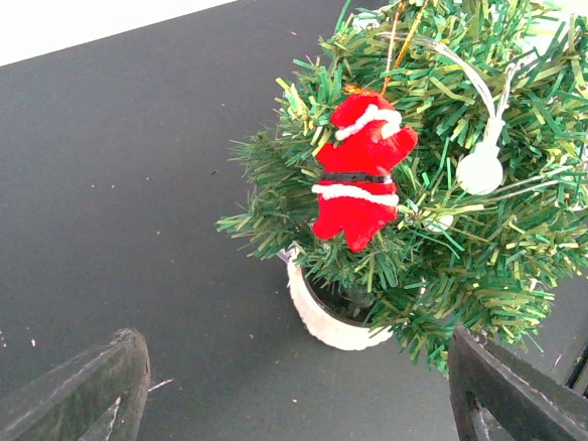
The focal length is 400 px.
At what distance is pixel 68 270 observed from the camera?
358mm

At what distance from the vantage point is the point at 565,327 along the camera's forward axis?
0.379 meters

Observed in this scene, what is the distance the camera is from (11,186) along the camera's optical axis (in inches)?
15.95

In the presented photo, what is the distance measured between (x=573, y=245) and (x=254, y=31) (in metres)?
0.601

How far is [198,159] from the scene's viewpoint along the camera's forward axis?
0.457 m

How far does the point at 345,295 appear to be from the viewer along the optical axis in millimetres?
301

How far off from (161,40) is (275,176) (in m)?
0.501

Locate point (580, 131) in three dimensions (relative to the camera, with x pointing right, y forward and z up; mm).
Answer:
(115, 155, 36)

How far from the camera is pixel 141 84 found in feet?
1.733

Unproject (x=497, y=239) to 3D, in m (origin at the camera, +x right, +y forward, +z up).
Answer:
(0.090, 0.172, -0.008)

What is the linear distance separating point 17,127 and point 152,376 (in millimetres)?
343

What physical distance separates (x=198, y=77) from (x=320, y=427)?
0.461 meters

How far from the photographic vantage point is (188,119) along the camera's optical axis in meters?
0.496

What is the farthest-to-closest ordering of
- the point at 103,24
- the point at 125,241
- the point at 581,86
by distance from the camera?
the point at 103,24 → the point at 125,241 → the point at 581,86

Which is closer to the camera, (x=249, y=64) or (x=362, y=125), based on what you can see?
(x=362, y=125)

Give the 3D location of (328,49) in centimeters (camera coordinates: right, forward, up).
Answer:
(1.5, 17.2, 7.5)

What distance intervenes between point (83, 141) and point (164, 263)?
0.196 metres

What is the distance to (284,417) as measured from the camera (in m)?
0.306

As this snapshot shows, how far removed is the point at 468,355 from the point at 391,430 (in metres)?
0.268

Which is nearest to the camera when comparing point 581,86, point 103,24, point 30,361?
point 581,86

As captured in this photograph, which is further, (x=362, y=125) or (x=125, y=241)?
(x=125, y=241)

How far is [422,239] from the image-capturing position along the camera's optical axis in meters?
0.185

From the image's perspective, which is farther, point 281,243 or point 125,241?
point 125,241
